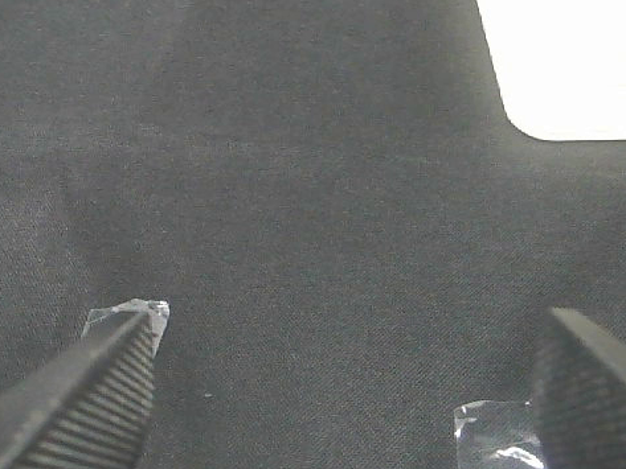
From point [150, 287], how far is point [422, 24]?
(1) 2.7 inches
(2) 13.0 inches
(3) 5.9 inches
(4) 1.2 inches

(2)

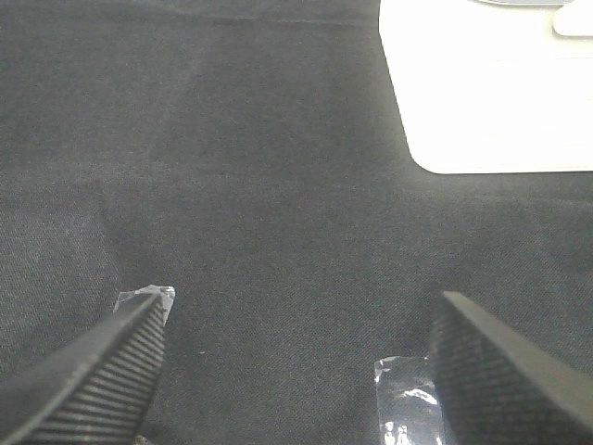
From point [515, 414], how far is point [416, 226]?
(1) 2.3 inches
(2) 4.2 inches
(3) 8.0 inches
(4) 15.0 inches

(4)

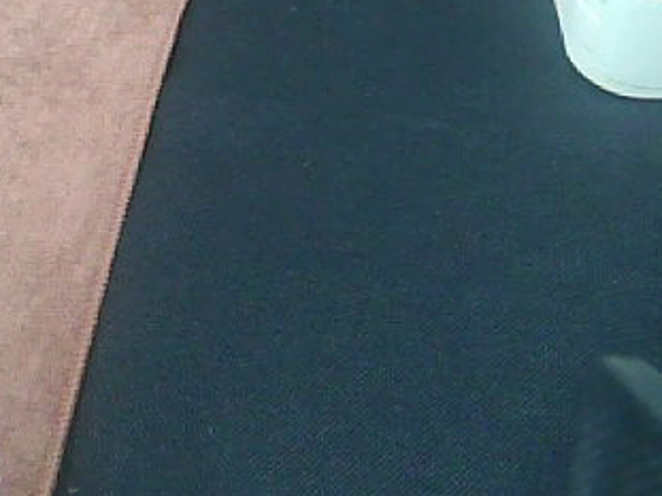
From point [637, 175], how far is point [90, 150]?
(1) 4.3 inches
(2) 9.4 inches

(2)

